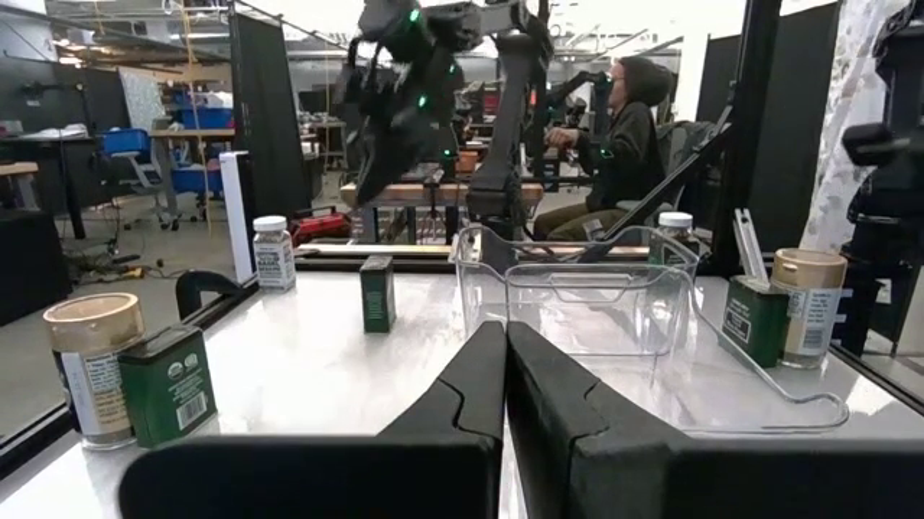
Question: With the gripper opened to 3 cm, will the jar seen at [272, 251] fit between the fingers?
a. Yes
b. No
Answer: b

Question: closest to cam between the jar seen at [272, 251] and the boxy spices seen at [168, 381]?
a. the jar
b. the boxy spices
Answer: b

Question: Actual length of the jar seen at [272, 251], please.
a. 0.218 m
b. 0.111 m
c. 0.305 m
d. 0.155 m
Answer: b

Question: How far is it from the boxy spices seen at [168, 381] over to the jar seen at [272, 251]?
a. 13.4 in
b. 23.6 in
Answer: a

